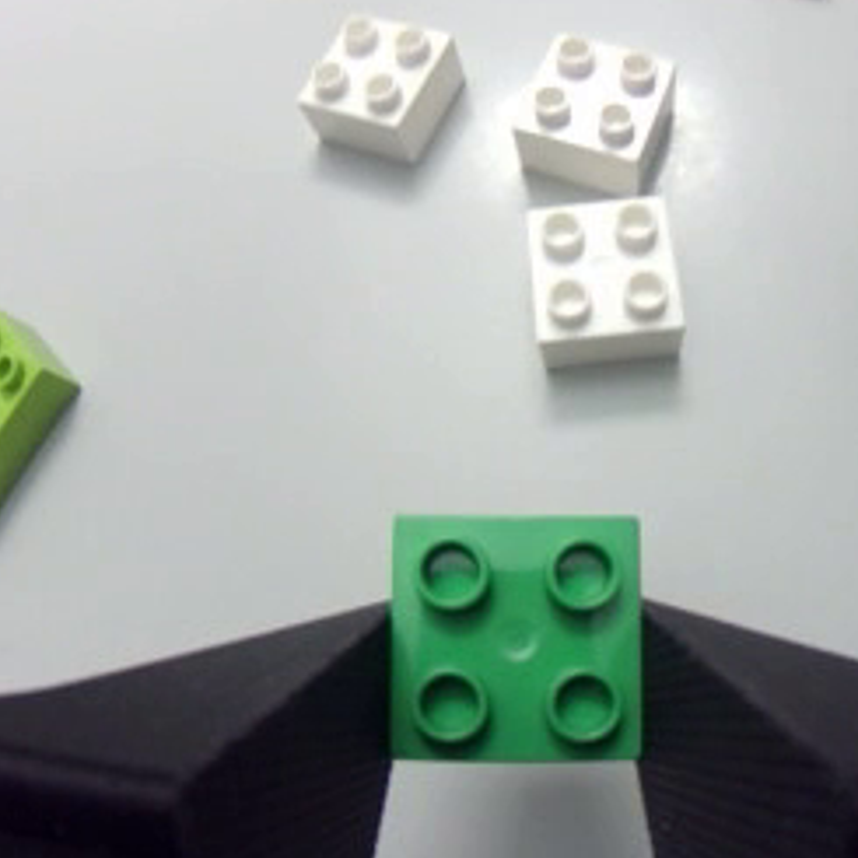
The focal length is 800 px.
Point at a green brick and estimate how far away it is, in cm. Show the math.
Pixel: (520, 635)
Edges: (516, 516), (516, 761)
Apparent size = 761 - 516 = 245 px
True size ≈ 3.0 cm
Distance = focal length · true size / apparent size = 800 · 3.0 / 245 = 9.8 cm
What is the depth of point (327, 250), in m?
0.199
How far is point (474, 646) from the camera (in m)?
0.092
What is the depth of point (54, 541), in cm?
19.0
